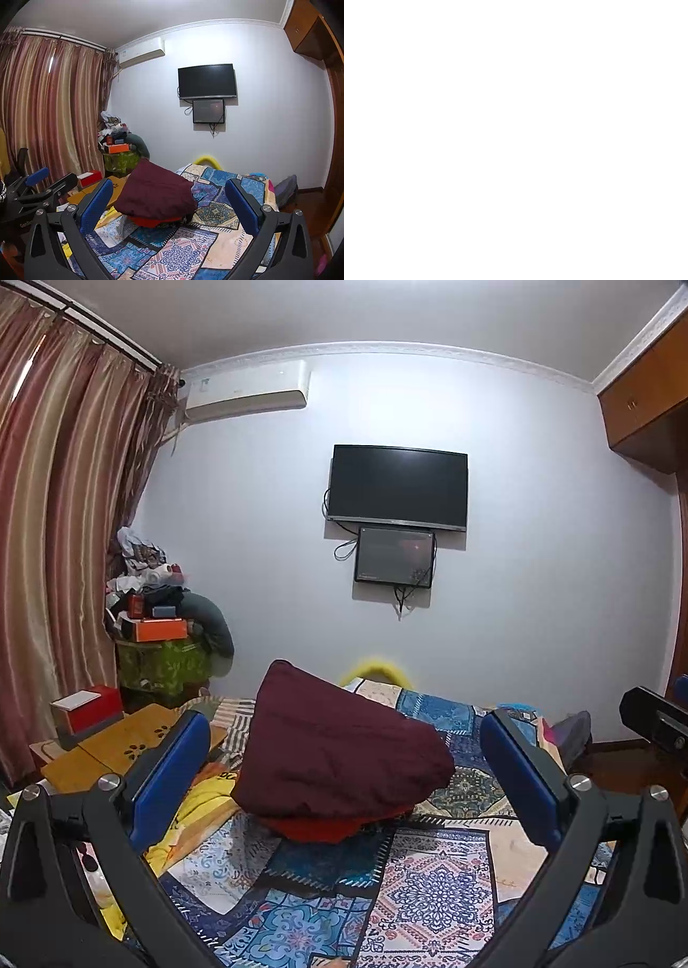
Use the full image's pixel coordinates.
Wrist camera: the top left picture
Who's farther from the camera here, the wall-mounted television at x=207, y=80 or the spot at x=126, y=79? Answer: the spot at x=126, y=79
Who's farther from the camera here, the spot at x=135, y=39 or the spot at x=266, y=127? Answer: the spot at x=135, y=39
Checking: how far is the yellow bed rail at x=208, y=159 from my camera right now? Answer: 163 centimeters
